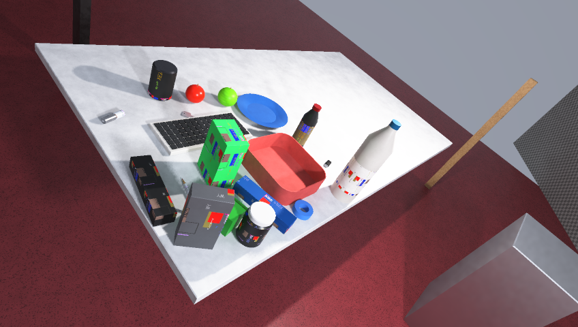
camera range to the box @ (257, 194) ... 0.89 m
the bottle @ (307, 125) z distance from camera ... 1.13 m
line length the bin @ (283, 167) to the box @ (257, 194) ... 0.21 m
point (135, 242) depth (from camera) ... 1.47 m
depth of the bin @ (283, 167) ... 1.07 m
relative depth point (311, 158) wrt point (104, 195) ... -0.49 m
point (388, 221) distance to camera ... 2.36 m
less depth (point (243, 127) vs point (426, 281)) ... Point (243, 127)
